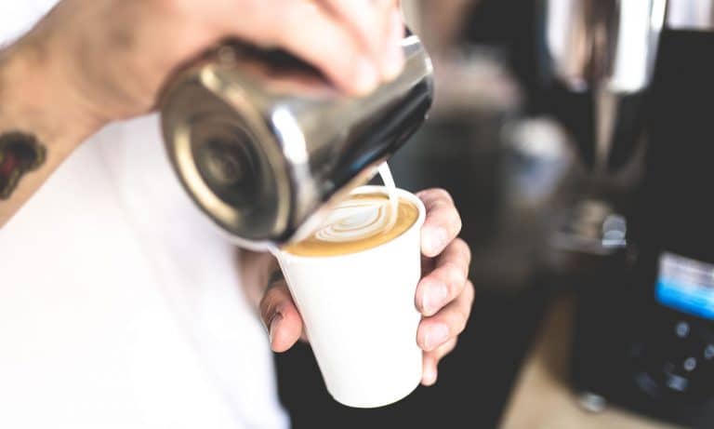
The cup rim at pixel column 373, row 191 sits 56.3 centimetres from the camera.
Tip to tip, the stainless steel milk pitcher at pixel column 283, row 137 measures about 11.6 centimetres.
Seen from the camera, of the stainless steel milk pitcher at pixel column 283, row 137 and the white paper cup at pixel column 363, row 315 the further one is the white paper cup.
The span of the stainless steel milk pitcher at pixel column 283, row 137 from edge to edge is 8.2 centimetres.
Measured point to point, the stainless steel milk pitcher at pixel column 283, row 137 and the cup rim at pixel column 373, row 191 are 16.6 centimetres apart.
End to end, the cup rim at pixel column 373, row 191 spans about 8.5 centimetres.
